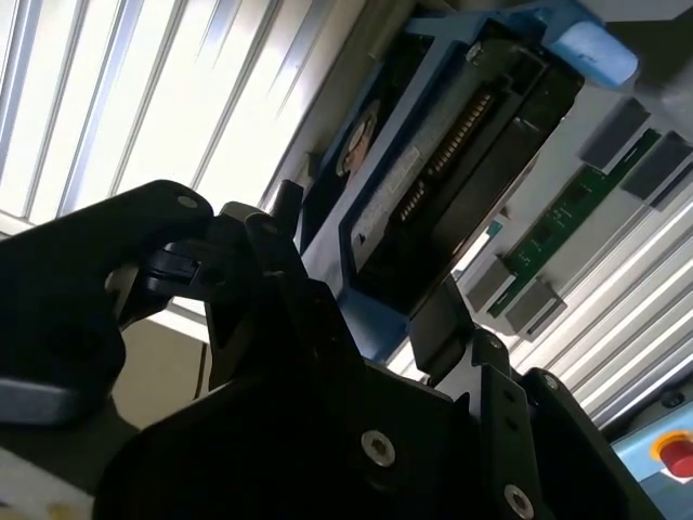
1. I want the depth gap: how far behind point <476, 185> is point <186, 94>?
5.0 inches
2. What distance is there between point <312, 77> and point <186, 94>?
2.7 inches
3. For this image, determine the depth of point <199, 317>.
11.8 inches
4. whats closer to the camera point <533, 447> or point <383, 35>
point <533, 447>
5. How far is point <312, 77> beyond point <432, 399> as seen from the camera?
5.4 inches
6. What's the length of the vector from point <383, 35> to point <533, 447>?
7.7 inches
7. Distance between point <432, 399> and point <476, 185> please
1.9 inches
